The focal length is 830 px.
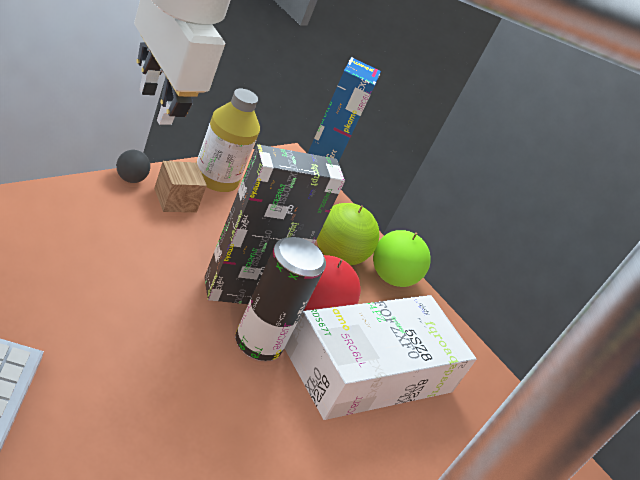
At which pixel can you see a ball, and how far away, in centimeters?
[133,166], 97.2 centimeters

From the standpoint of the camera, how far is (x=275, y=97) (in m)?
2.774

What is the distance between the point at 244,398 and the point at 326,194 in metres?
0.217

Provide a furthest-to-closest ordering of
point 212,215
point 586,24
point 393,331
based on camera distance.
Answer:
1. point 212,215
2. point 393,331
3. point 586,24

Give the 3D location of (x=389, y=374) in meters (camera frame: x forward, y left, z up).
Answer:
(0.829, -0.069, -0.134)

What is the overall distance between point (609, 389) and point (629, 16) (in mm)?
182

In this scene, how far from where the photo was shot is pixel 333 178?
817 millimetres

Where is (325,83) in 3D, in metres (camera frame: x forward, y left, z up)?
(2.980, -0.020, 0.560)

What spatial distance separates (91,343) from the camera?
0.798 metres

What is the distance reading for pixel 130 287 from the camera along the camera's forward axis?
87.1 centimetres

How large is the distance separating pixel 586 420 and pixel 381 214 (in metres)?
2.058

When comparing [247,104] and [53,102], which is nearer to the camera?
[247,104]

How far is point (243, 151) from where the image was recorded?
1.017 meters

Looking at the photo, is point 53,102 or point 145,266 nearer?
point 145,266

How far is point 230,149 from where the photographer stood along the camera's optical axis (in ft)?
3.310

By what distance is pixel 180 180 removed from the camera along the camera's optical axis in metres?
0.966

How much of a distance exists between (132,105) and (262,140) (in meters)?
1.120

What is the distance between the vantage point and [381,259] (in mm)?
1006
